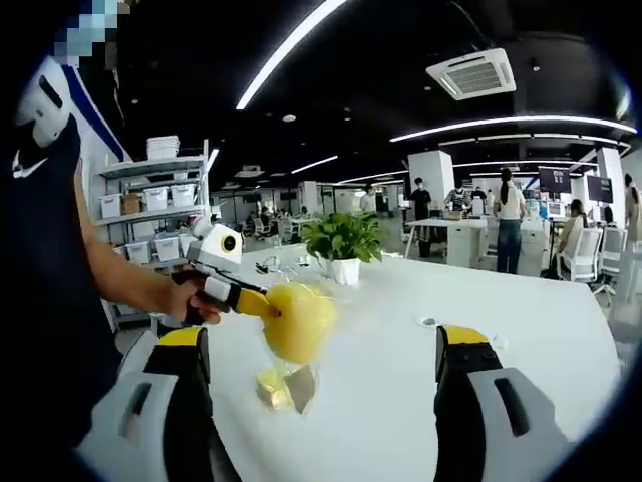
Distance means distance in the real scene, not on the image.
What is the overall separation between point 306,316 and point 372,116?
13.083ft

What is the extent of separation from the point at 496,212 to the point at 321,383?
2.819 metres

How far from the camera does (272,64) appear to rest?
65.07 inches

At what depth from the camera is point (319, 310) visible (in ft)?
0.602

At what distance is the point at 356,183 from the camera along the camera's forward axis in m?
5.666

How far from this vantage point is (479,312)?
50.3cm

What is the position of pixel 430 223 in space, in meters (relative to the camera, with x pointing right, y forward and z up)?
(1.698, 3.018, 0.225)

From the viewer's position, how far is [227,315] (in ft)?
2.220

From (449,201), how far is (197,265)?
14.043 feet

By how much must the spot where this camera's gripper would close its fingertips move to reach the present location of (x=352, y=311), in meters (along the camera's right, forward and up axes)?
(0.089, 0.544, -0.191)

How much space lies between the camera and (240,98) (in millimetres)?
2357

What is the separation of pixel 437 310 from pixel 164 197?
8.063ft

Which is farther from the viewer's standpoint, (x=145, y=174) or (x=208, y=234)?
(x=145, y=174)

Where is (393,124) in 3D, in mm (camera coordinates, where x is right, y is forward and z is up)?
(1377, 3520, 2203)

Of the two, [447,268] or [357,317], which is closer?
[357,317]

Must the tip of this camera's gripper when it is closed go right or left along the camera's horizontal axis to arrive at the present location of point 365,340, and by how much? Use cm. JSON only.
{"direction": "right", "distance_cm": 10.2}

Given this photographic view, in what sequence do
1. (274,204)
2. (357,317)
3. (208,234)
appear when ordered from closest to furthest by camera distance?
(208,234) < (357,317) < (274,204)

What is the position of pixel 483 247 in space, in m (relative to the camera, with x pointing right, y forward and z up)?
(2.480, 2.591, -0.152)

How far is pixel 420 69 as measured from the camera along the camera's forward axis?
70.52 inches

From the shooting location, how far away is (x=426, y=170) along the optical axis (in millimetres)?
4787

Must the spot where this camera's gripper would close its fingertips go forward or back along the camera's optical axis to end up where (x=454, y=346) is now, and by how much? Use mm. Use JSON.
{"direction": "back", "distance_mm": 55}

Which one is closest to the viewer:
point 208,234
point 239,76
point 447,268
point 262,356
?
point 208,234

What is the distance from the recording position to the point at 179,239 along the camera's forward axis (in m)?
1.920

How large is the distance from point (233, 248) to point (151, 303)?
165 millimetres

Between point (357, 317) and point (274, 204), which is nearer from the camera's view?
point (357, 317)

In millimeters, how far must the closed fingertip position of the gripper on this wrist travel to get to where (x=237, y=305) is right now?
134

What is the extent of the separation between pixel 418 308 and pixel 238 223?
5.544 metres
